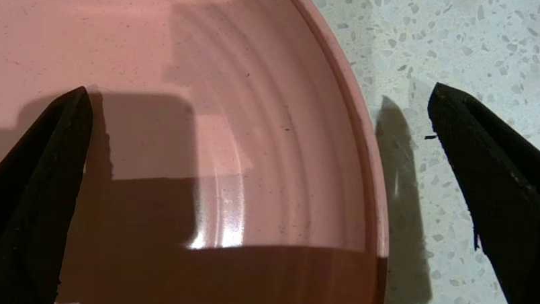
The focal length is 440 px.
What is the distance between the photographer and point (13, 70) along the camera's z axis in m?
0.12

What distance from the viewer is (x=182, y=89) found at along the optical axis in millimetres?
131

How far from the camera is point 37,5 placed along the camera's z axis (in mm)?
126

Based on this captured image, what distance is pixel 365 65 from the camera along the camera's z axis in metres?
0.15

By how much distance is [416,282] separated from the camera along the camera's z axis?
5.72 inches

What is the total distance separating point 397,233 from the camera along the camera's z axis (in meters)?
0.15

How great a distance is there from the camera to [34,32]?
125mm

